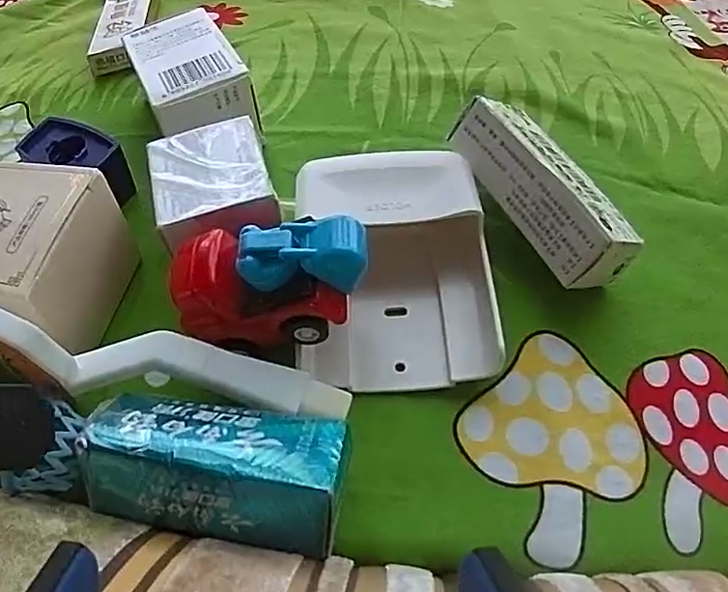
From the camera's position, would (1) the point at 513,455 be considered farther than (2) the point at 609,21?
No

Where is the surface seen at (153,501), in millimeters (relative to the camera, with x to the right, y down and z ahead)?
(-54, 52, 140)

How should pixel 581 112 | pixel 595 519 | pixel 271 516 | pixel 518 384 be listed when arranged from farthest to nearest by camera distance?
pixel 581 112 → pixel 518 384 → pixel 595 519 → pixel 271 516

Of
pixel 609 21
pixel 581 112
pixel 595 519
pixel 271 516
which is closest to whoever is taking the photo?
pixel 271 516

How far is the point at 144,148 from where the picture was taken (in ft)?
0.81

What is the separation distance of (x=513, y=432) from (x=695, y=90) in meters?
0.24

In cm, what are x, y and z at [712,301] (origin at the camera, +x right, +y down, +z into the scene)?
(13.8, -0.3, 20.6)

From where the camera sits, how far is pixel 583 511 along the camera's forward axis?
0.541 ft

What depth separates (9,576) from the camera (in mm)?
106

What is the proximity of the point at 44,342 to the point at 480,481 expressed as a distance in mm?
130

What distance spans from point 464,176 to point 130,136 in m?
0.15

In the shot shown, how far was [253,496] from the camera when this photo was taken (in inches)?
5.36

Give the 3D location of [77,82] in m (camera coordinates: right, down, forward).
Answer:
(-0.148, -0.121, 0.280)

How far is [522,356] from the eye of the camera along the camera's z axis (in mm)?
192

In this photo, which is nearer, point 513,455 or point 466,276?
point 513,455

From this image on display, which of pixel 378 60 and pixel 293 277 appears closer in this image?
pixel 293 277

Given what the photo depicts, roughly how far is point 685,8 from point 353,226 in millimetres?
335

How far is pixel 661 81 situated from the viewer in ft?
0.93

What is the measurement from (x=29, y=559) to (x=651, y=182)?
26.6cm

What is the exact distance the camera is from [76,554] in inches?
3.67

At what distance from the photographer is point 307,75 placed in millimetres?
273

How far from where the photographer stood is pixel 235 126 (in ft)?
0.67

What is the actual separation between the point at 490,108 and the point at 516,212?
0.126ft
